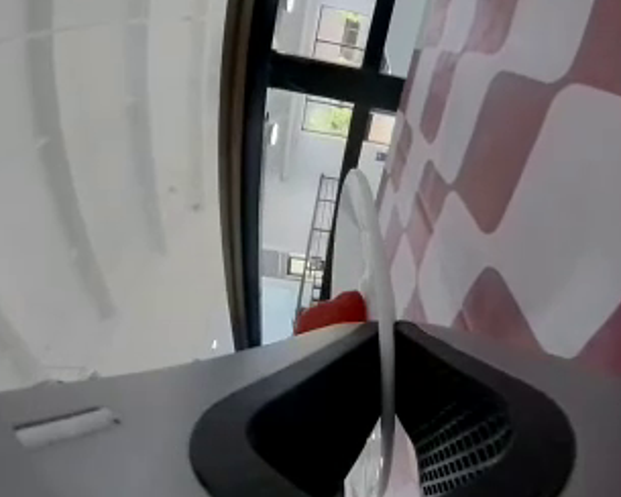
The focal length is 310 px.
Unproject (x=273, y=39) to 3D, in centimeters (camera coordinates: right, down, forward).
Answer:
(-7.8, -33.9, 44.5)

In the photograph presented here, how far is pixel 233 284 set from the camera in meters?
0.789

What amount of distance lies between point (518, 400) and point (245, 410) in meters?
0.061

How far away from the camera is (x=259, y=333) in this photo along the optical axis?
36.23 inches

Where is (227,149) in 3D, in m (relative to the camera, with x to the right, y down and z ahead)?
(-0.163, -0.178, 0.569)

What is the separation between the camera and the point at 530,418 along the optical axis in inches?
2.20

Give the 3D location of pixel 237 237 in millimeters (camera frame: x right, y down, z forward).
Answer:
(-160, -22, 694)

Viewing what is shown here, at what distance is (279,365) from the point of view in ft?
0.290

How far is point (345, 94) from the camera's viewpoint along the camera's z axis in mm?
492

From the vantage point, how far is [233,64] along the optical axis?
466mm

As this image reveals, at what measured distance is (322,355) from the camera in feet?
0.300

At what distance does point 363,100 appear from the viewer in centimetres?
49.2

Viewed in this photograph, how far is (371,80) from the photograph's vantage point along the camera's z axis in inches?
18.41
